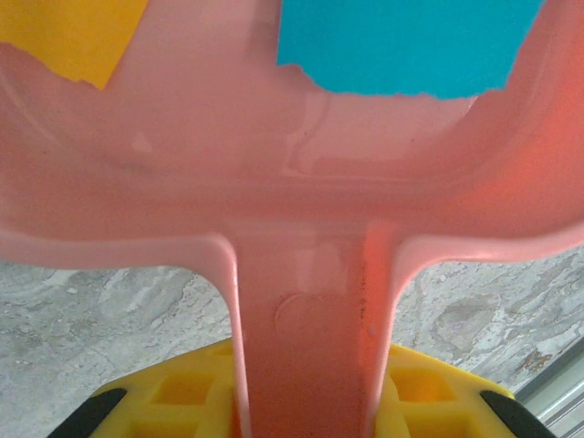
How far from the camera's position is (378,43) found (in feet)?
0.260

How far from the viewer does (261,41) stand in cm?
8.0

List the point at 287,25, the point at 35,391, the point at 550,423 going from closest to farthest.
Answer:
the point at 287,25 < the point at 35,391 < the point at 550,423

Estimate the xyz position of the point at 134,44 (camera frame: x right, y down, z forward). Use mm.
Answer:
(-35, -38, 77)

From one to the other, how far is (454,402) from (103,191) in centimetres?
7.9

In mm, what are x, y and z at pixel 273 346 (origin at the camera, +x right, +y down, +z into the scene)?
(-4, 22, 61)

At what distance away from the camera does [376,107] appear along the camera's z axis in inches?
3.32

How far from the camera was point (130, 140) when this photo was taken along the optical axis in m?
0.082

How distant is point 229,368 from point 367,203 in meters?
0.043

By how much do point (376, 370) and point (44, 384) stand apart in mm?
142

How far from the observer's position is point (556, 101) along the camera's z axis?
0.254ft

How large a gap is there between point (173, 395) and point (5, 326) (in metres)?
0.093

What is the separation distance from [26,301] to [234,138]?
96mm

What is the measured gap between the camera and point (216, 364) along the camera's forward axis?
0.236 ft

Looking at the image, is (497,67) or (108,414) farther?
(497,67)

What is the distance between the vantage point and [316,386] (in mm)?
64

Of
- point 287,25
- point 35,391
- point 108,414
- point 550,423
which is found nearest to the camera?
point 108,414

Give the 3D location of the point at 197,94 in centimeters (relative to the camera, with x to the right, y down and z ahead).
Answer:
(-2.3, -2.9, 8.1)

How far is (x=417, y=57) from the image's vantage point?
0.081 meters

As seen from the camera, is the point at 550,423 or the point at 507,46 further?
the point at 550,423

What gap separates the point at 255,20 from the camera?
0.078 metres

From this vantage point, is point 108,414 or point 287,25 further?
point 287,25
